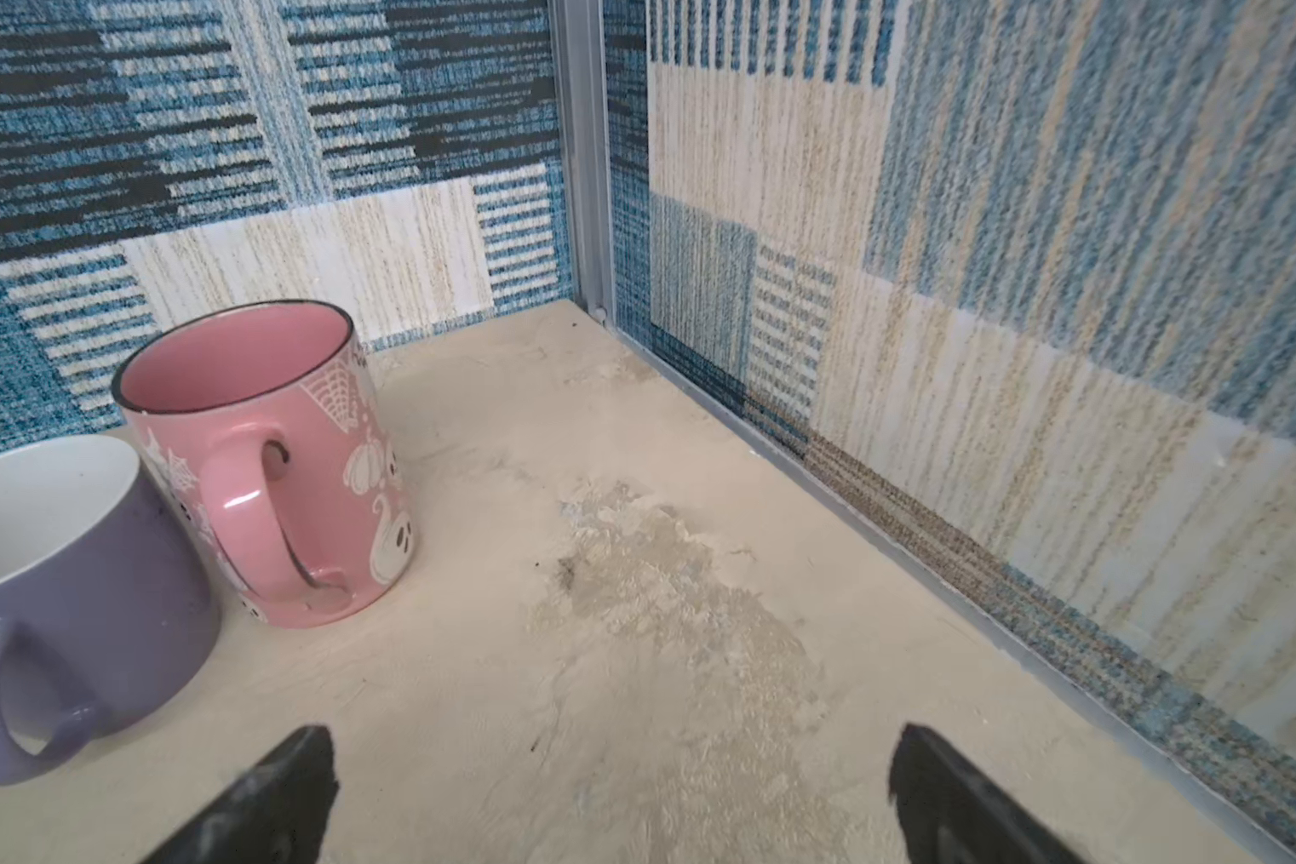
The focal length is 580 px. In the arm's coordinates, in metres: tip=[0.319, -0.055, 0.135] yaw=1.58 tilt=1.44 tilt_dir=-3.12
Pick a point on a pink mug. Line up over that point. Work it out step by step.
Pink mug: pixel (267, 459)
Where the gripper would land: below the picture
Gap right in the picture: about -0.120 m
Gap up in the picture: about 0.113 m
Picture right, in the arm's axes = (cos(yaw), sin(yaw)) = (cos(1.58), sin(1.58)) = (-0.009, 1.000)
Picture up, in the arm's axes = (-sin(yaw), cos(yaw)) = (-1.000, -0.009)
Move = gap right * picture right + gap up * picture up = -0.120 * (-0.009, 1.000) + 0.113 * (-1.000, -0.009) = (-0.112, -0.121) m
Target = tip + move = (0.319, -0.055) + (-0.112, -0.121) = (0.207, -0.176) m
Length of the move = sqrt((-0.112)^2 + (-0.121)^2) = 0.165 m
Lined up to begin with (within 0.02 m)? 0.165 >= 0.02, so no
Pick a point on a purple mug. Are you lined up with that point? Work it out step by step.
Purple mug: pixel (29, 591)
Where the gripper would land: below the picture
Gap right in the picture: about -0.192 m
Gap up in the picture: about 0.080 m
Picture right, in the arm's axes = (cos(yaw), sin(yaw)) = (cos(1.58), sin(1.58)) = (-0.009, 1.000)
Picture up, in the arm's axes = (-sin(yaw), cos(yaw)) = (-1.000, -0.009)
Move = gap right * picture right + gap up * picture up = -0.192 * (-0.009, 1.000) + 0.080 * (-1.000, -0.009) = (-0.078, -0.193) m
Target = tip + move = (0.319, -0.055) + (-0.078, -0.193) = (0.241, -0.248) m
Length of the move = sqrt((-0.078)^2 + (-0.193)^2) = 0.208 m
Lined up (within 0.02 m)? 0.208 >= 0.02, so no
